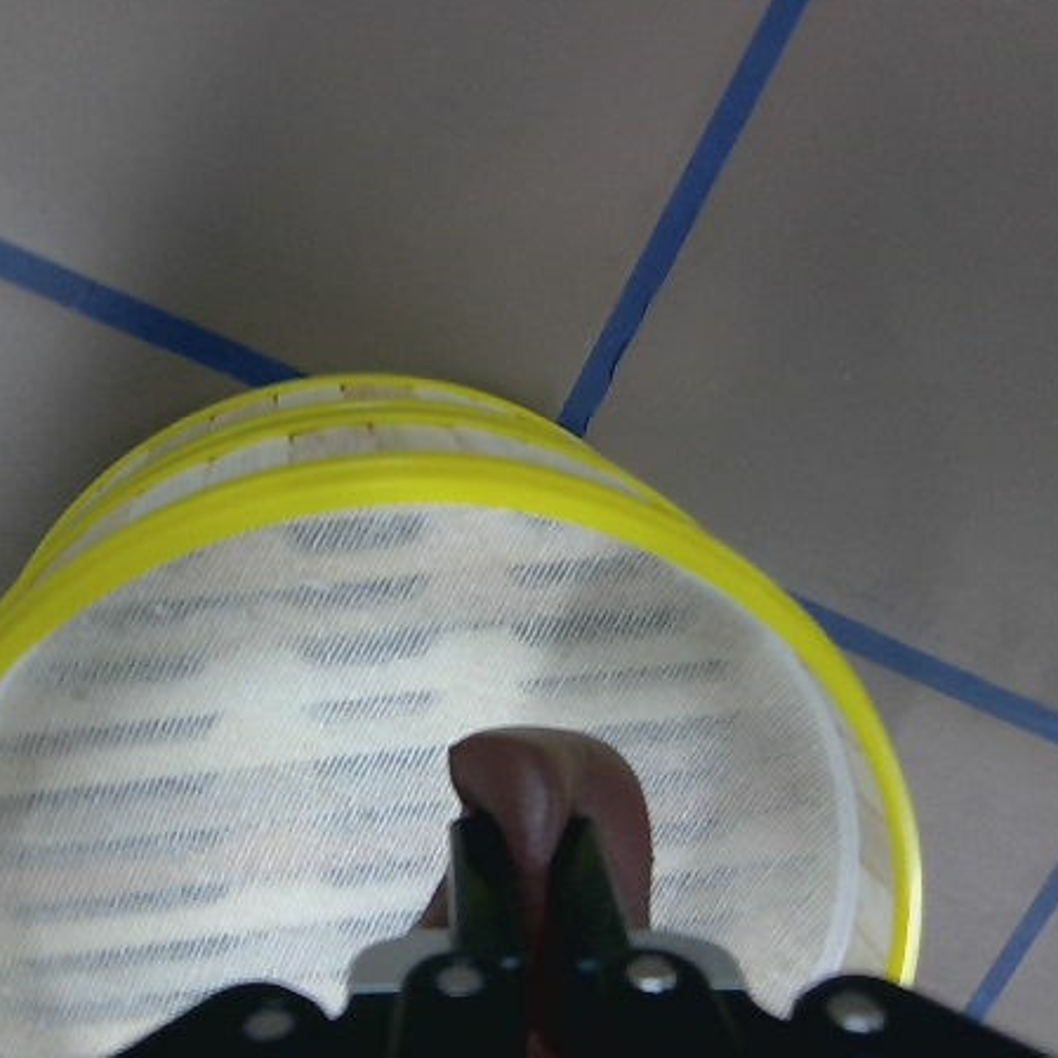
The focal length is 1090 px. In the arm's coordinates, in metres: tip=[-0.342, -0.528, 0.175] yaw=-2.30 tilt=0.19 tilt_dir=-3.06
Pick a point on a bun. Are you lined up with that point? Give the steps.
Bun: at (554, 809)
Going straight down, the gripper lands at: (439, 661)
Offset right in the picture ≈ 0.003 m
Offset up in the picture ≈ 0.016 m, after correcting for the viewing angle (in raw pixels, the point is below the landing spot)
Picture right, in the arm's axes = (cos(yaw), sin(yaw)) = (cos(-2.30), sin(-2.30)) = (-0.666, -0.746)
Picture up, in the arm's axes = (-sin(yaw), cos(yaw)) = (0.746, -0.666)
Move = offset right × picture right + offset up × picture up = 0.003 × (-0.666, -0.746) + 0.016 × (0.746, -0.666) = (0.010, -0.013) m
Target = tip + move = (-0.342, -0.528) + (0.010, -0.013) = (-0.332, -0.541) m
Length of the move = √(0.010² + (-0.013)²) = 0.016 m
Lined up (within 0.02 m)? 0.016 < 0.02, so yes
